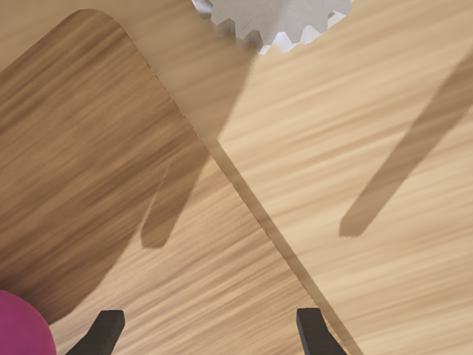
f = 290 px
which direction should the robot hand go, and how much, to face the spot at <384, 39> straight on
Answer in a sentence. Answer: To face the spot at <384, 39> head-on, the hand should translate 5.7 centimetres right and 9.6 centimetres up.
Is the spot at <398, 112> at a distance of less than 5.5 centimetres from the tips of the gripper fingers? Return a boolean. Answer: False
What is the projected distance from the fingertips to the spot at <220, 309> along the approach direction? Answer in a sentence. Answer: Ignoring sideways offset, the spot at <220, 309> is ahead of the fingertips along the gripper's axis by 1.1 centimetres.
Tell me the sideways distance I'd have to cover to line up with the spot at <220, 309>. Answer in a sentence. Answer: I need to move sideways to line up with the spot at <220, 309>, and the move is 0.3 centimetres right.
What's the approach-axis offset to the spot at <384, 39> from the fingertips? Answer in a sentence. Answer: The forward offset of the spot at <384, 39> from the gripper's fingertips along the gripper's axis is 1.1 centimetres.
